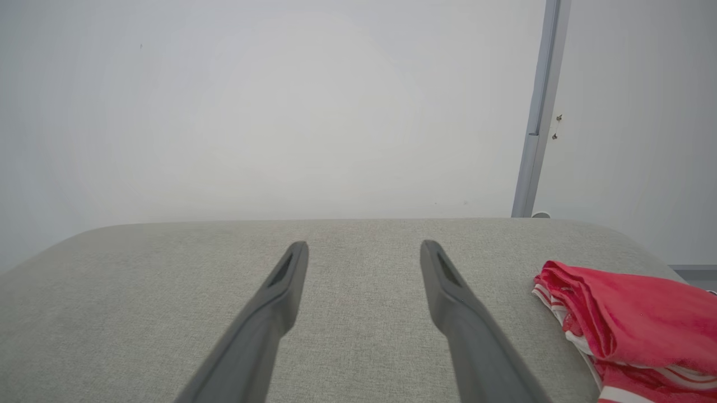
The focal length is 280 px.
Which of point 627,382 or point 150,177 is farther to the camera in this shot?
point 150,177

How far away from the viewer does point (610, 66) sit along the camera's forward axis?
484mm

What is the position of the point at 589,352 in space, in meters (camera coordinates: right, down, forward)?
(0.182, 0.121, 0.209)

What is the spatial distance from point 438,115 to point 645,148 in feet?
1.400

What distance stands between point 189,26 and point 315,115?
11.36 inches

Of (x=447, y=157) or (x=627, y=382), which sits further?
(x=447, y=157)

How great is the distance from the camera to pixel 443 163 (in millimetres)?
602

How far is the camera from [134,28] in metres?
0.522

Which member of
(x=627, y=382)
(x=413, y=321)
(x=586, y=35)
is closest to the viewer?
(x=627, y=382)

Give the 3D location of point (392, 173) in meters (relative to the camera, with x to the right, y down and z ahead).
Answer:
(0.078, -0.060, 0.623)

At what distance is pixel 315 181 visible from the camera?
0.650m

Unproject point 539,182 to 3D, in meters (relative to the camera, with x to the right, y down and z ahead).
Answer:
(0.399, -0.038, 0.601)

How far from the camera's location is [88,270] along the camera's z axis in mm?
419

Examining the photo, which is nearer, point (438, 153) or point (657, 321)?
point (657, 321)

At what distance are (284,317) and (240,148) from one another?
62.1 centimetres

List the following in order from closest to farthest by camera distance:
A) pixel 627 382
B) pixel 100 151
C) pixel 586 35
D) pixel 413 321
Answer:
pixel 627 382 → pixel 413 321 → pixel 586 35 → pixel 100 151

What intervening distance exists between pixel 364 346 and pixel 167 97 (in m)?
0.646

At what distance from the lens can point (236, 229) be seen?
1.593 ft

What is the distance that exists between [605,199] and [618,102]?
21.1cm

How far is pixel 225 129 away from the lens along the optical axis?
2.005 feet

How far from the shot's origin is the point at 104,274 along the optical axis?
0.397 m

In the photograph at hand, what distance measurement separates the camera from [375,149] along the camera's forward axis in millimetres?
603

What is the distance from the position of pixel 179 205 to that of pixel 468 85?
74.3 centimetres
